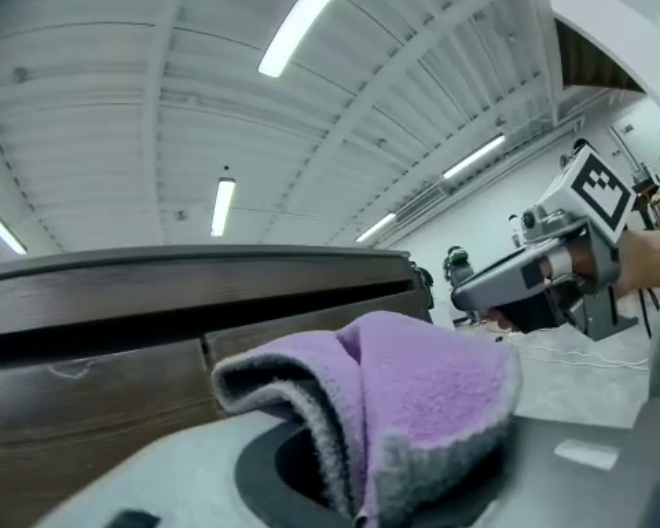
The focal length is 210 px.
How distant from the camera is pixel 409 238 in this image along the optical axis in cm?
523.3

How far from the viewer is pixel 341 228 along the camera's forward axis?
4.99 meters

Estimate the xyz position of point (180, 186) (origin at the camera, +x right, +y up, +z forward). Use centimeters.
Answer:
(-198.0, 105.8, 246.6)

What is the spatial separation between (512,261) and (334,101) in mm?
2655

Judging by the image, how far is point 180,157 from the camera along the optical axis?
6.911 ft

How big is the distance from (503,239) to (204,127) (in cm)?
513.0

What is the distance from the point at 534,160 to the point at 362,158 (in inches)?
136.19

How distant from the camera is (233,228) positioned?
12.216ft

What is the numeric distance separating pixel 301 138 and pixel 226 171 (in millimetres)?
1047

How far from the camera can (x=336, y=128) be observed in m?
2.36

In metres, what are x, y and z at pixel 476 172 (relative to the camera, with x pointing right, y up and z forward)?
(3.135, 2.123, 3.793)

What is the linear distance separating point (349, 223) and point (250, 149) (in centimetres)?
284.1

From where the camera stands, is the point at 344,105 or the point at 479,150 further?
the point at 479,150

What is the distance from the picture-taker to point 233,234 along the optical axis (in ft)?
12.79

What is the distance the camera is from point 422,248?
4.92m

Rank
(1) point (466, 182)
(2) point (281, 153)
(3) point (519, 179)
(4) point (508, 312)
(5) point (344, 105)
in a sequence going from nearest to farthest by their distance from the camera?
(4) point (508, 312) < (5) point (344, 105) < (2) point (281, 153) < (3) point (519, 179) < (1) point (466, 182)

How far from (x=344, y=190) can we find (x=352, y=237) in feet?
5.57

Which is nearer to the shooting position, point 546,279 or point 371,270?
point 546,279

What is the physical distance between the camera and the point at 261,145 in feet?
7.79

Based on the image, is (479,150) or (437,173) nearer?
(479,150)

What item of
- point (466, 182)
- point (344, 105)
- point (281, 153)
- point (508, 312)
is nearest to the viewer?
point (508, 312)

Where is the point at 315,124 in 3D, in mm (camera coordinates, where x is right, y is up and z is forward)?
(-205, 1672, 2305)

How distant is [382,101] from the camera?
2142 mm
